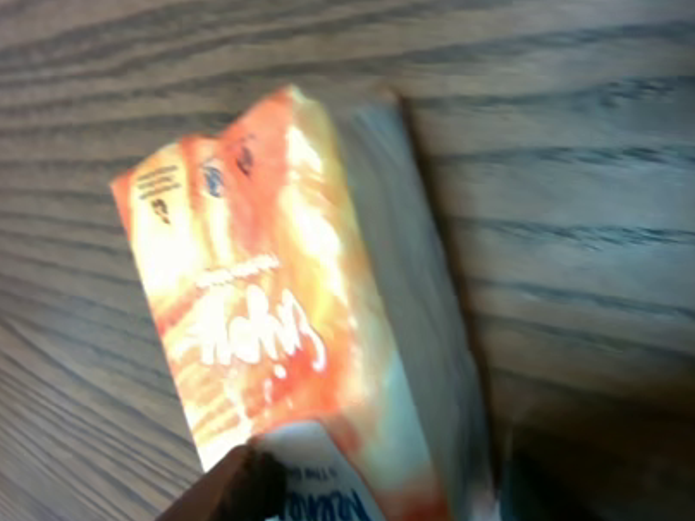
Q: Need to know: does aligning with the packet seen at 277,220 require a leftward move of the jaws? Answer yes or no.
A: Yes
